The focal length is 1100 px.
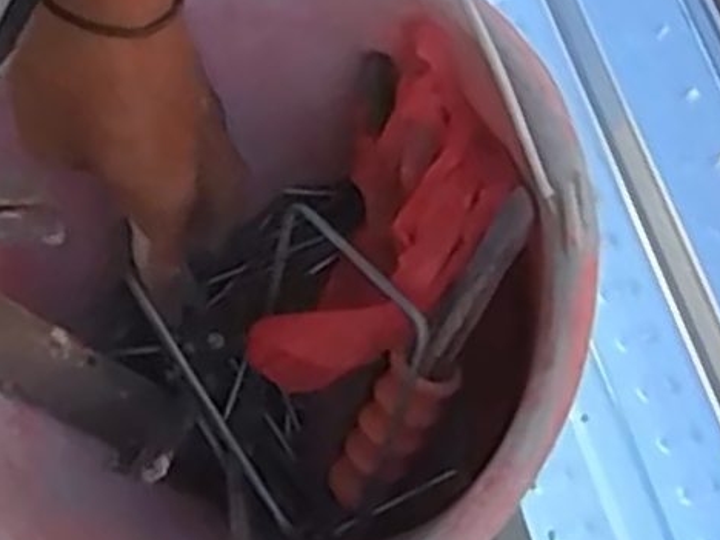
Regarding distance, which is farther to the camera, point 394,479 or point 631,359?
point 631,359

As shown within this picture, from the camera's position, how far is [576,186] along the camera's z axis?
1.311 ft

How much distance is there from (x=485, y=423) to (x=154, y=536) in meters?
0.167

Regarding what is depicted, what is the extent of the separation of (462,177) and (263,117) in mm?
140

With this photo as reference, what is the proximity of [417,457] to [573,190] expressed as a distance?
0.177 meters

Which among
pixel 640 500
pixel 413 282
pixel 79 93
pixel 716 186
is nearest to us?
pixel 79 93

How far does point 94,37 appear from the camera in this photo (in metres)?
0.389

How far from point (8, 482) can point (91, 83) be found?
169mm

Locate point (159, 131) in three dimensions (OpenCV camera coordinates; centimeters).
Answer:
(-7.7, -5.3, 42.3)

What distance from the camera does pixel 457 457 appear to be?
0.538 m

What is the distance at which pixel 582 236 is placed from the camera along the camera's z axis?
0.391 metres

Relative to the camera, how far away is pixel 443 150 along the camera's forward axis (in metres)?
0.478

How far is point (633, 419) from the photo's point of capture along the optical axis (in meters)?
0.586

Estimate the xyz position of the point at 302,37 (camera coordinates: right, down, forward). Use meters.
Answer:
(-0.026, -0.105, 0.500)

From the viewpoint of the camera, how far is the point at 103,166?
0.425 metres

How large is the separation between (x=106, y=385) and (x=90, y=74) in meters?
0.161

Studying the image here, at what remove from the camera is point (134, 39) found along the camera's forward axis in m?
0.398

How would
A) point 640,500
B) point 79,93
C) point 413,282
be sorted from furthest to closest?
point 640,500, point 413,282, point 79,93

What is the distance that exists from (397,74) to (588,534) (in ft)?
0.841

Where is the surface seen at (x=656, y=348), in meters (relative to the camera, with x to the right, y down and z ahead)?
(0.164, 0.044, 0.608)

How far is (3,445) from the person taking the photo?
46.5 centimetres

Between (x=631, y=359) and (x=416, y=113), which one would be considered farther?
(x=631, y=359)
